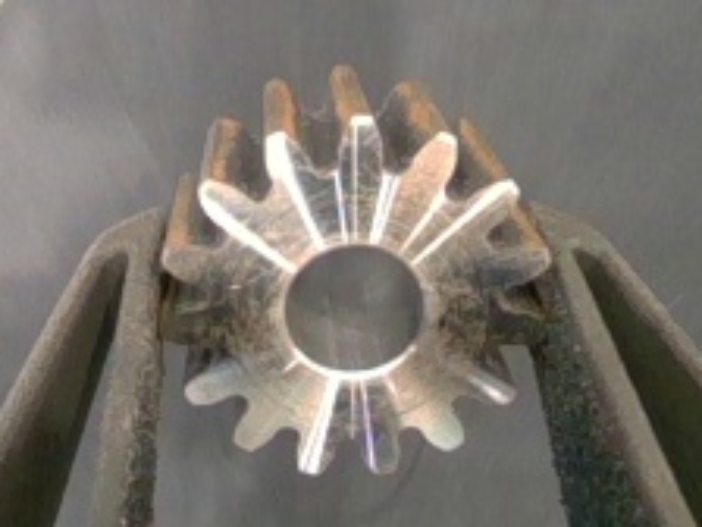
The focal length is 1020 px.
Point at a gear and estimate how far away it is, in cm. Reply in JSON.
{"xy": [352, 239], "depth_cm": 10.6}
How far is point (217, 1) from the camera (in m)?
0.161
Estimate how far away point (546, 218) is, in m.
0.113
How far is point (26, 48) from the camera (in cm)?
16.4
